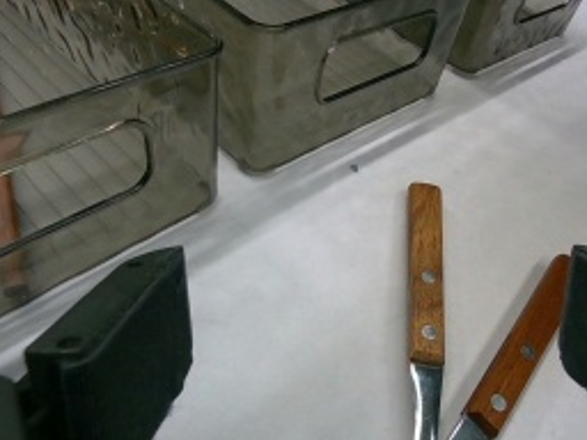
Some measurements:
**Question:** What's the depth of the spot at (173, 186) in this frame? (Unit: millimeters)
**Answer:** The camera is 201mm from the spot at (173, 186).

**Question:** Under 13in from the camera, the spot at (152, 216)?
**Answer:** Yes

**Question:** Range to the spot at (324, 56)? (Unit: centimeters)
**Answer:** Looks like 21.6cm.

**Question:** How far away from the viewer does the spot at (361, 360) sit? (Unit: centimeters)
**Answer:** Looks like 18.4cm.

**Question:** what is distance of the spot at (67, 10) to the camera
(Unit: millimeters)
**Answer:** It's roughly 261mm from the lens.

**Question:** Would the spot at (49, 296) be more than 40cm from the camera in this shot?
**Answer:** No

